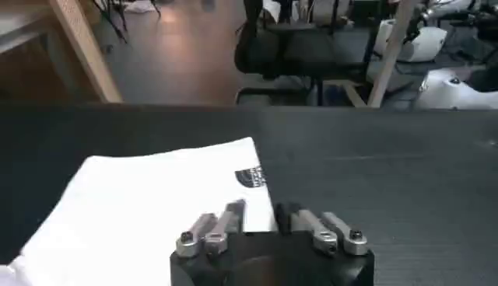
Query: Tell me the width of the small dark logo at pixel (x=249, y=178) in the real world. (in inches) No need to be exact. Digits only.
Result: 1
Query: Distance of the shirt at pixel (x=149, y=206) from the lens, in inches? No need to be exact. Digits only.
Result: 9
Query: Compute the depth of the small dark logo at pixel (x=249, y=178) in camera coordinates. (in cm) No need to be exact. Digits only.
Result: 24
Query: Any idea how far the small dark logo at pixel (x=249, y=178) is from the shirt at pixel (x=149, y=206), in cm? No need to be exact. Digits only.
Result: 9
